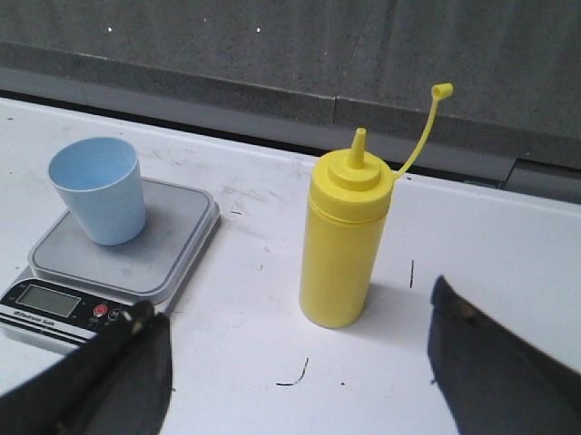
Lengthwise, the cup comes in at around 9.9 centimetres.
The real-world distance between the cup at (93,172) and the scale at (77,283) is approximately 10.4 centimetres.
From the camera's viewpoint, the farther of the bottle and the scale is the scale.
